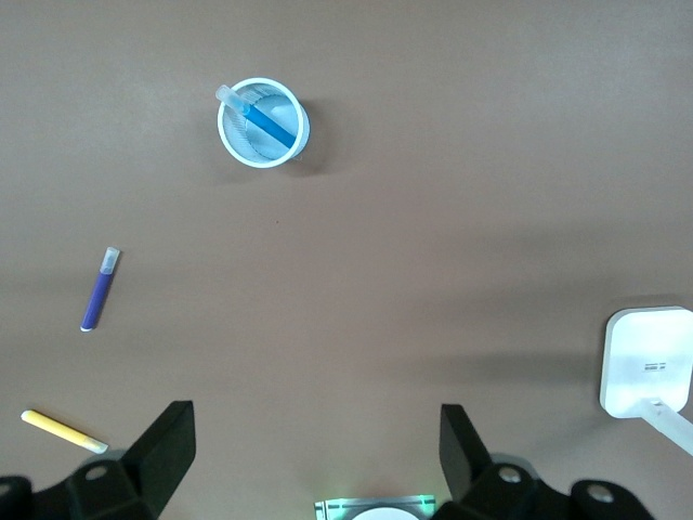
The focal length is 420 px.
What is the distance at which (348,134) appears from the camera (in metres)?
0.53

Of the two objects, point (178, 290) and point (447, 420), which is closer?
point (447, 420)

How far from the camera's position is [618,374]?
588 mm

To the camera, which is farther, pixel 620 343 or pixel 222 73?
pixel 620 343

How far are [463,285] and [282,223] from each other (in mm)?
262

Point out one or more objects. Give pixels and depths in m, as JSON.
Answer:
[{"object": "cup", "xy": [230, 145], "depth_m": 0.449}]

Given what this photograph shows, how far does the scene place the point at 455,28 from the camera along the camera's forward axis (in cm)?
49.6

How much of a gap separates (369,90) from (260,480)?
604 millimetres

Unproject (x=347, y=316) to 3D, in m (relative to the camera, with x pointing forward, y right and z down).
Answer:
(0.591, -0.003, 0.078)

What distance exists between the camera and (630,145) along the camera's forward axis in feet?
1.73

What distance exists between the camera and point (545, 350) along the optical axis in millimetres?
600

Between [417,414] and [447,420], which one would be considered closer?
[447,420]

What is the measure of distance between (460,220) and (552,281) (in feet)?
0.51

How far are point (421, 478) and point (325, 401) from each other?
0.20 m

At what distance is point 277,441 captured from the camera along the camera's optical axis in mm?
646

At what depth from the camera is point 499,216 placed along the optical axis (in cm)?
55.2

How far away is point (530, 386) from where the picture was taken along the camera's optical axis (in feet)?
2.02

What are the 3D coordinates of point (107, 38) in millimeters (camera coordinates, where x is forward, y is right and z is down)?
(504, -293, -271)
